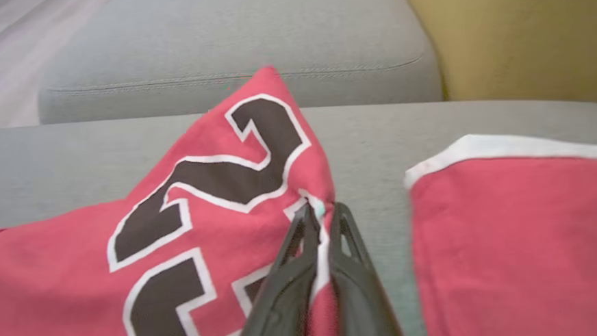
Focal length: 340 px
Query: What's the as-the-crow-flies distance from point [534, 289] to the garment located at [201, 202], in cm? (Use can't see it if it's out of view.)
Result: 13.1 centimetres
